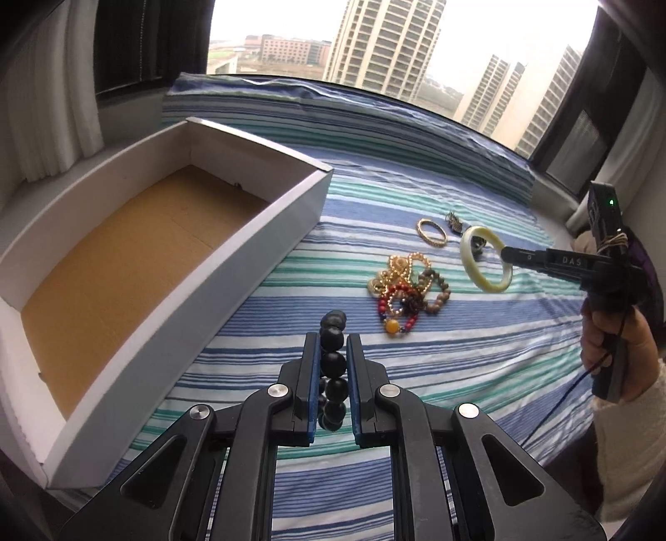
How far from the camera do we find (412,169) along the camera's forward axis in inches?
24.30

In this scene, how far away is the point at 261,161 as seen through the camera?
1.159 ft

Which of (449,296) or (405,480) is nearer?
(405,480)

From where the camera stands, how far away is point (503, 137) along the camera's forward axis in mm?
749

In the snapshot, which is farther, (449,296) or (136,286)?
(449,296)

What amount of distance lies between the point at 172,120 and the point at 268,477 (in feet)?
2.278

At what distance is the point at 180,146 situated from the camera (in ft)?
1.241

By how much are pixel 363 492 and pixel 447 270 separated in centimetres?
36.2

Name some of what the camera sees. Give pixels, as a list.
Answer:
- black bead bracelet (333, 361)
- open white box (95, 282)
- bangle (485, 257)

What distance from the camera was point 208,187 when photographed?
15.69 inches

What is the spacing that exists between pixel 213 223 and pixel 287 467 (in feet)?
1.103

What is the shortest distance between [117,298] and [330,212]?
35.8 centimetres

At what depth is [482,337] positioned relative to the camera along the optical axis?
0.346 m

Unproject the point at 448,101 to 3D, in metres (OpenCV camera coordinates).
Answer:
(0.398, -0.590, 0.656)

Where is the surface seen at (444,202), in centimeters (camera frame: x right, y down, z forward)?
(27.1, -17.7, 55.6)

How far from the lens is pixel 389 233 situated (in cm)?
43.3

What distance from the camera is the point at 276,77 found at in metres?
0.514

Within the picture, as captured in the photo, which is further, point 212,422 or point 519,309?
point 519,309
